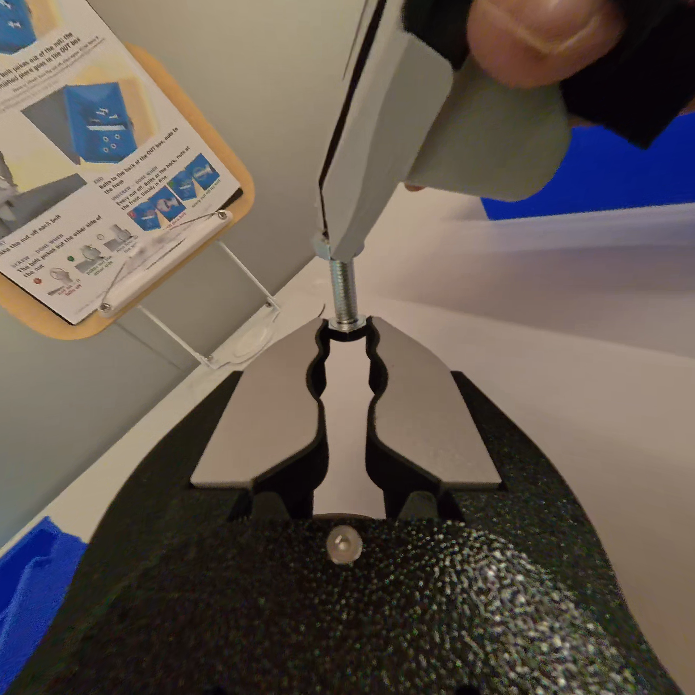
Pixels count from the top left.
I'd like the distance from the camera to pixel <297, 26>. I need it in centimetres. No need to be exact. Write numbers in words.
forty-nine centimetres

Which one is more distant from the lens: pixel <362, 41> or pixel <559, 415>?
pixel <559, 415>

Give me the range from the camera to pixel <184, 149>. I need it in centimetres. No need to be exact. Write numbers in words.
thirty-eight centimetres

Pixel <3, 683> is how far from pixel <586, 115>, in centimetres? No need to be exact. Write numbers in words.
twenty-seven centimetres

